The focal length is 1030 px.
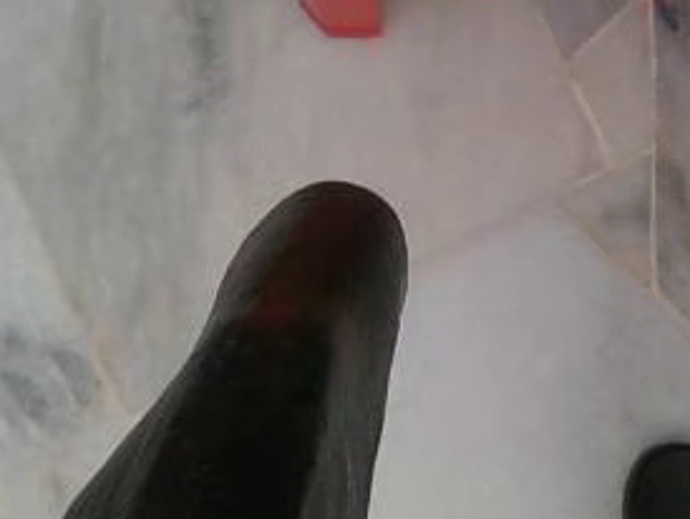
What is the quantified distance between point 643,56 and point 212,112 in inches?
11.31

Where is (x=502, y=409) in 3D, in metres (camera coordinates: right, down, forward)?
(0.099, 0.094, 0.638)

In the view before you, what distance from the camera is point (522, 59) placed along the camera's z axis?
65.4cm

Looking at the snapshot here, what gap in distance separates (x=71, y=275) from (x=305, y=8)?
0.772 ft

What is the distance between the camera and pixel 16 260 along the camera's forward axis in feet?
2.37

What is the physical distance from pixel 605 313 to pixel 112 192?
0.34m

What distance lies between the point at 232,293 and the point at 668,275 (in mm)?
576

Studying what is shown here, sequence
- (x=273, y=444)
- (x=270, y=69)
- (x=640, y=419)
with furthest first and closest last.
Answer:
(x=270, y=69), (x=640, y=419), (x=273, y=444)

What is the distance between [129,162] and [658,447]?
1.287 feet

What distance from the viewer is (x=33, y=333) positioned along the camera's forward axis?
715 millimetres

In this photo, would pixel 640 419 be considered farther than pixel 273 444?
Yes

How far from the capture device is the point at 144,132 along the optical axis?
710 mm

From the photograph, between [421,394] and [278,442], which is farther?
[421,394]

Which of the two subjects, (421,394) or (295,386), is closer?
(295,386)

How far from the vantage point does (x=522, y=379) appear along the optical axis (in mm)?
637

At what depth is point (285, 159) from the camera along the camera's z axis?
68.5 cm

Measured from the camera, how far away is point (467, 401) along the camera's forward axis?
2.113ft

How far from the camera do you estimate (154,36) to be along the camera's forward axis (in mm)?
714

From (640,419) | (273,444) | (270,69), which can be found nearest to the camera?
(273,444)

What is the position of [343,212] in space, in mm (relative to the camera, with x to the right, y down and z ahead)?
(0, -5, 99)

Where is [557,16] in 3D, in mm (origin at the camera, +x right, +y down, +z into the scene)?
(138, -160, 651)

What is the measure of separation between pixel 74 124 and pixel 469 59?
0.889 feet

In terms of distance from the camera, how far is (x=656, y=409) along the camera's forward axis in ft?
2.02
